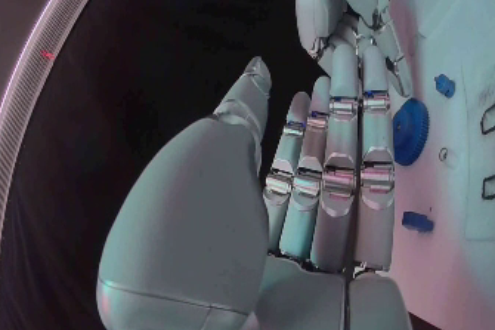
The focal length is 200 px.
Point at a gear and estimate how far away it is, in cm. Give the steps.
Position in the image: (411, 132)
Opposite edges: (411, 98), (411, 165)
Size in the image = 165 - 98 = 67 px
True size: about 5.8 cm
Depth = focal length * true size / size in the image = 200 * 5.8 / 67 = 17.3 cm
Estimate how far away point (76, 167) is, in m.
0.680
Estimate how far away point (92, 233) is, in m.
0.631
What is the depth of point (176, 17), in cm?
74.3
